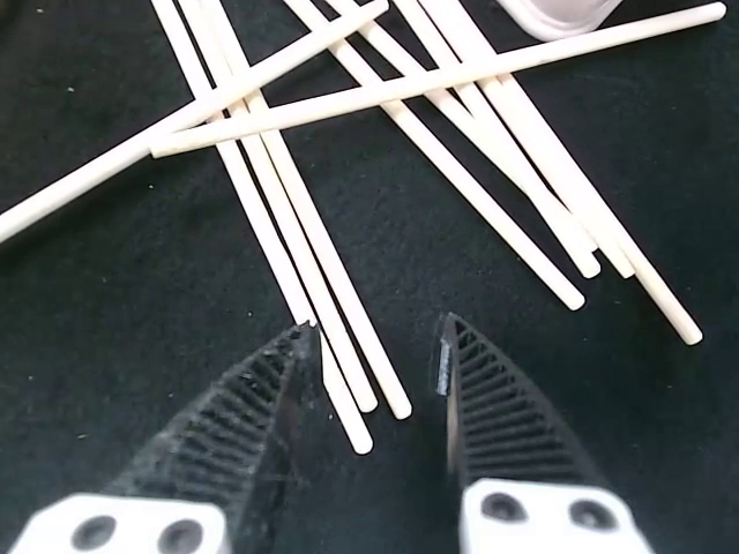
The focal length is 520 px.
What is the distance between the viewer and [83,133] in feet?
0.517

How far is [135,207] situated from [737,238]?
0.646 feet

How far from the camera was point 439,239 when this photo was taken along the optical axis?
168mm

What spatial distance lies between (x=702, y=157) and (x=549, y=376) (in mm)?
91

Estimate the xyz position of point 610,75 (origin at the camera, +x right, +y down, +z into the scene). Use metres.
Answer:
(0.082, -0.065, 0.175)

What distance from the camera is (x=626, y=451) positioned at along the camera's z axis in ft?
0.568

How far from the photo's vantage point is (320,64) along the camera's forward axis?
0.164 metres

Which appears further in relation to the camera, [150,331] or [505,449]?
[150,331]

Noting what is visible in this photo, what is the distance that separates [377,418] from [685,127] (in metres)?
0.142

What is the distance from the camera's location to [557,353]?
0.172 m

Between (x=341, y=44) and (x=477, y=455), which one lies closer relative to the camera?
(x=477, y=455)

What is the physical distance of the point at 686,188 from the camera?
0.177 m

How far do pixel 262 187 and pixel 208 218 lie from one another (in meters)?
0.019

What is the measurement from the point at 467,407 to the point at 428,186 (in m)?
0.083

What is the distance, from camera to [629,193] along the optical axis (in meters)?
0.175

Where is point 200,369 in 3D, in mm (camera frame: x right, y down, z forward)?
(-49, 31, 160)

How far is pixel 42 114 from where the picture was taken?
0.514 ft

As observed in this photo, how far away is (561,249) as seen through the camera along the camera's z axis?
17.2 centimetres

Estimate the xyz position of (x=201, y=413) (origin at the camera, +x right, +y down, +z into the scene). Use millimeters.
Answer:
(-32, 28, 104)

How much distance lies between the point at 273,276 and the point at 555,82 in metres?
0.112
